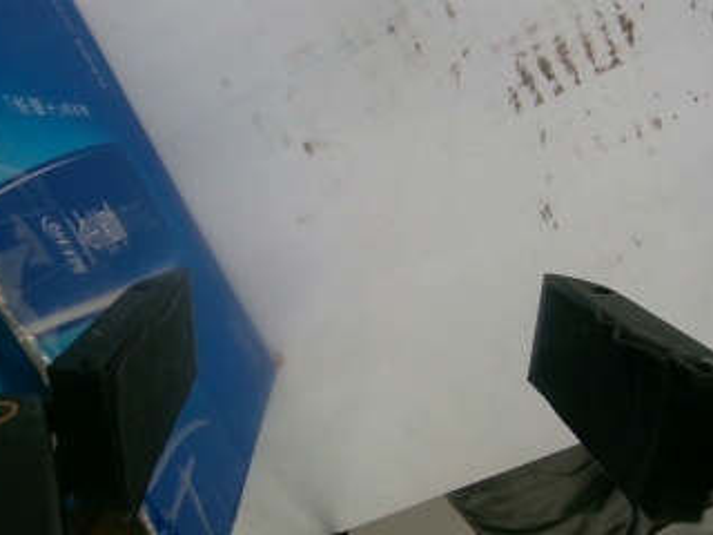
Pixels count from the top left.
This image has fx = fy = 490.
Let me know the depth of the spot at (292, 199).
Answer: 28.2 centimeters.
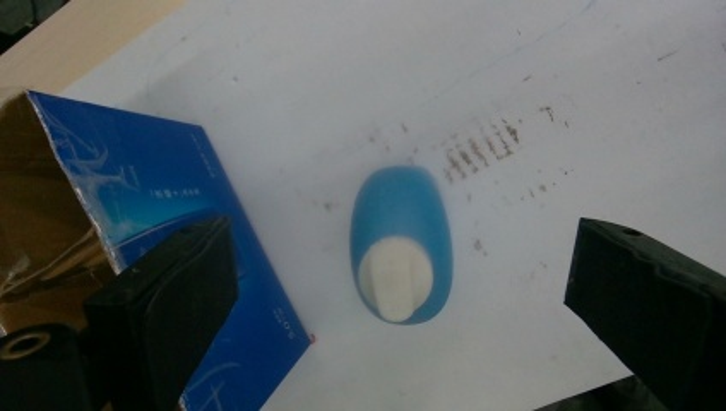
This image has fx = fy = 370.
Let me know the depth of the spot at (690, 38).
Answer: 29.7 centimeters.
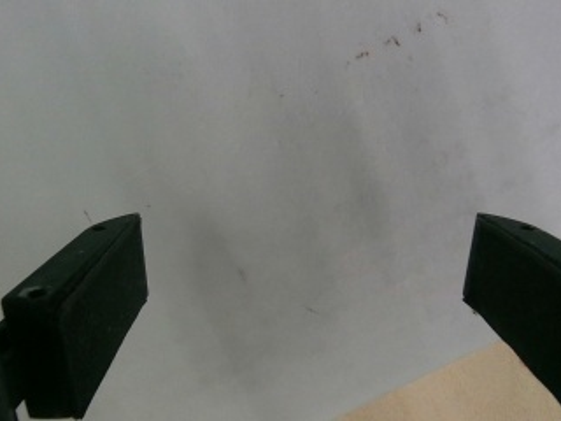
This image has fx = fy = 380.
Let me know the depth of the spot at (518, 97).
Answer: 13.4 centimeters.
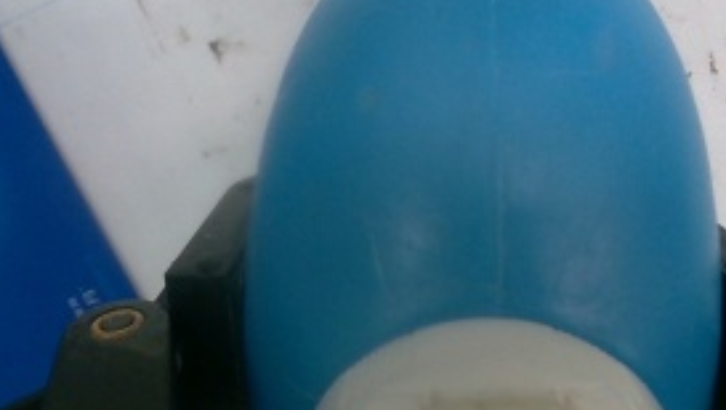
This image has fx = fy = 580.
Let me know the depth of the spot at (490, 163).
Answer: 6.8 centimeters.
